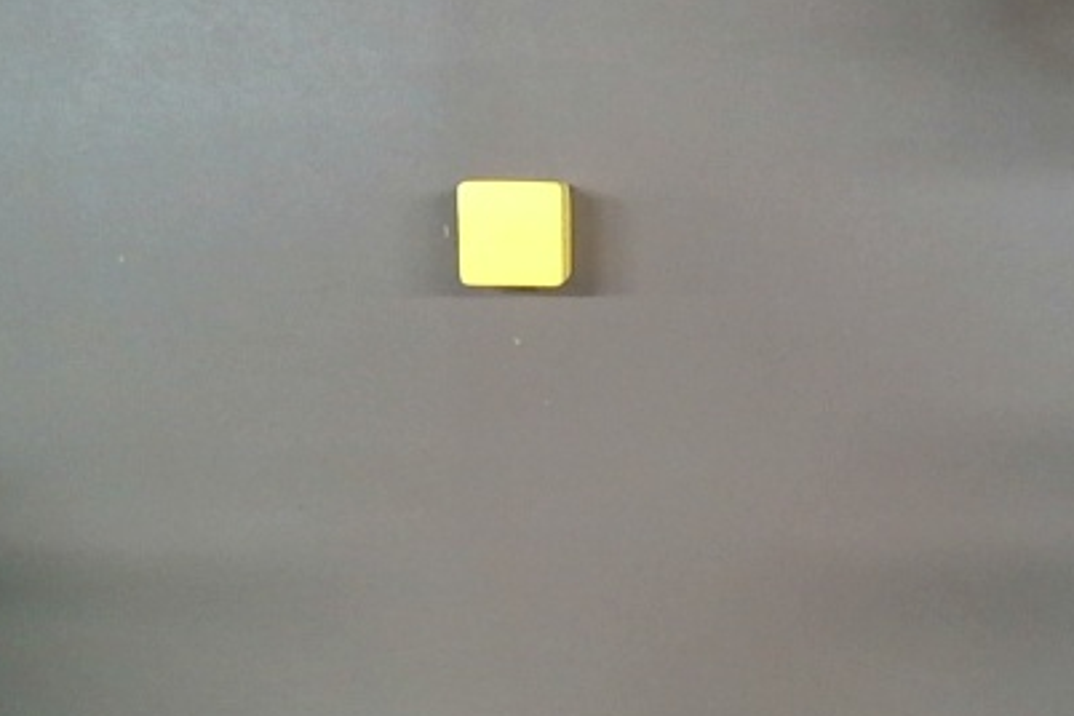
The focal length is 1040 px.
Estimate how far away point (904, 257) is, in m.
0.545
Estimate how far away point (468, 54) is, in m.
0.523
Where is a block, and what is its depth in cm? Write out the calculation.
Pixel: (516, 233)
Edge pixels: (455, 236), (575, 236)
Span in pixels = 575 - 455 = 120 px
Actual span ~ 5.8 cm
Distance from the camera = focal length * actual span / span in pixels = 1040 * 5.8 / 120 = 50.3 cm
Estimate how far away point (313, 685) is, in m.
0.595
